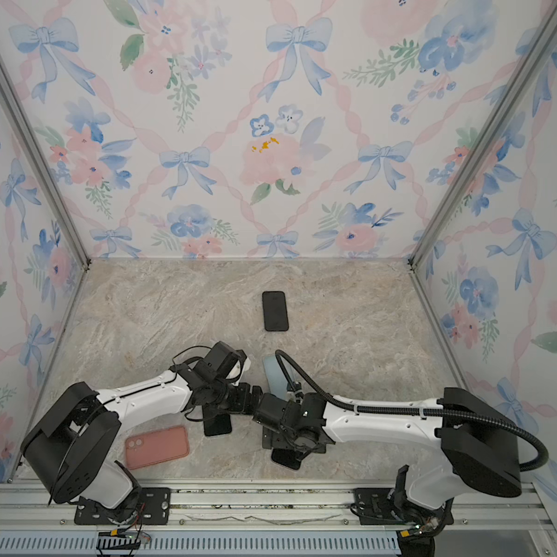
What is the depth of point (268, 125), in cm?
91.5
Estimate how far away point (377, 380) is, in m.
0.951
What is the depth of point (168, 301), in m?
1.118
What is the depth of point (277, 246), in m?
1.232
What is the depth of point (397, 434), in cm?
49.7
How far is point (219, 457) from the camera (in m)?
0.827
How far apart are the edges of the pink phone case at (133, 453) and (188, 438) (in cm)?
13.4
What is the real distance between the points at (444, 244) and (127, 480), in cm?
112.1
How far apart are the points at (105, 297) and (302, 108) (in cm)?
80.5
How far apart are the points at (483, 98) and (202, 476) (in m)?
1.139
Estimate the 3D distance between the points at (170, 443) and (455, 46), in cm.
113.0
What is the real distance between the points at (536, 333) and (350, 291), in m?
0.485
